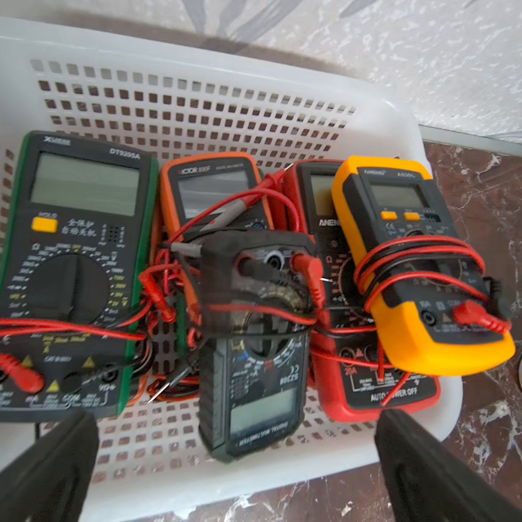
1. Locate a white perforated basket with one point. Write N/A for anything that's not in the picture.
(136, 42)
